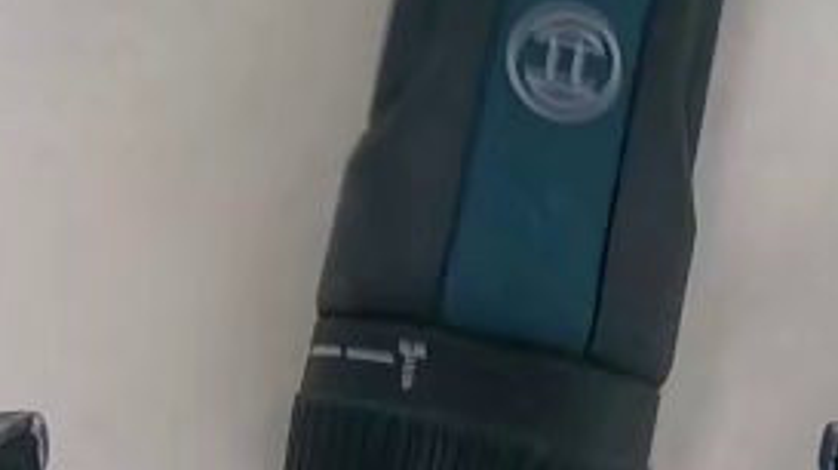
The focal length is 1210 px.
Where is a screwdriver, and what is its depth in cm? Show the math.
Pixel: (517, 225)
Edges: (333, 233), (678, 305)
Size in the image = sqrt((678 - 333)^2 + (305 - 233)^2) = 352 px
Physical size ≈ 3.5 cm
Distance = focal length * physical size / size in the image = 1210 * 3.5 / 352 = 12.0 cm
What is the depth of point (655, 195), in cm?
11.8
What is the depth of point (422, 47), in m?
0.121
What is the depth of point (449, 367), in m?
0.114
